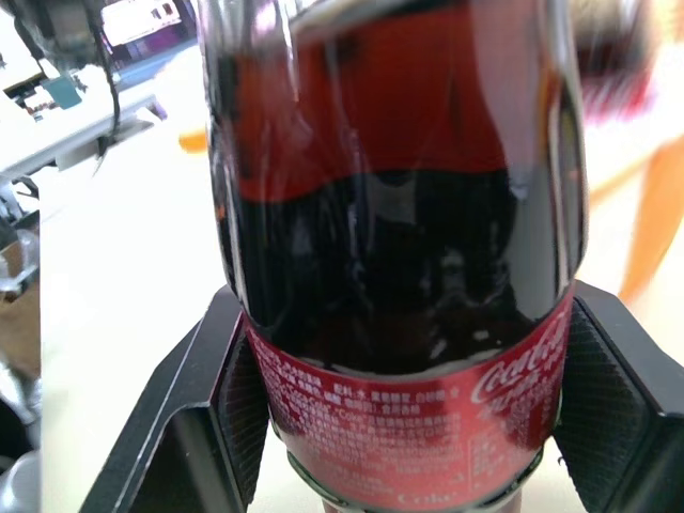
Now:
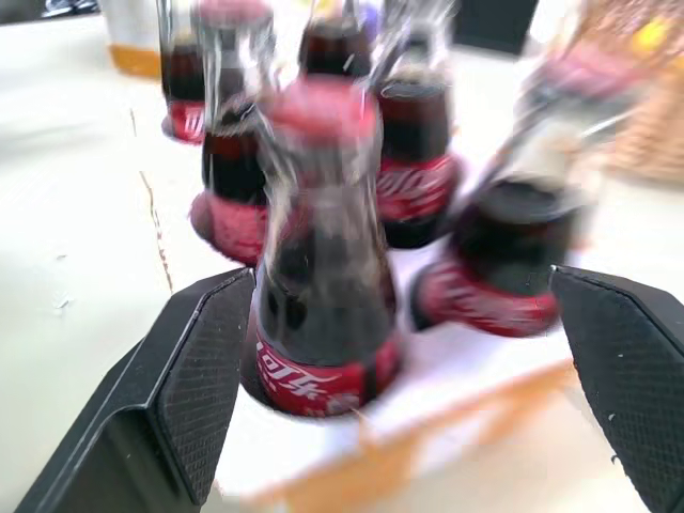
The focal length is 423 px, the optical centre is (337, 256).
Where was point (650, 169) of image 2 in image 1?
out of view
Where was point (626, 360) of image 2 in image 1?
on the gripper
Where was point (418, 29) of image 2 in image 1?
out of view
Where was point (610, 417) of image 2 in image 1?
on the gripper
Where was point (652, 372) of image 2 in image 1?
on the gripper
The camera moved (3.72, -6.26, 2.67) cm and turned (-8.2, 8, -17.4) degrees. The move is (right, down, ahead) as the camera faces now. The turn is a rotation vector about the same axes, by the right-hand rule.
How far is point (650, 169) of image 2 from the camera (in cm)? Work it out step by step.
Same point in image 1: out of view, so can't triangulate
Estimated depth ≈ 37.3 cm
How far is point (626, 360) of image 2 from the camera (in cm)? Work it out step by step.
Same point in image 1: it moves with the camera, so can't triangulate
Estimated depth ≈ 7.2 cm
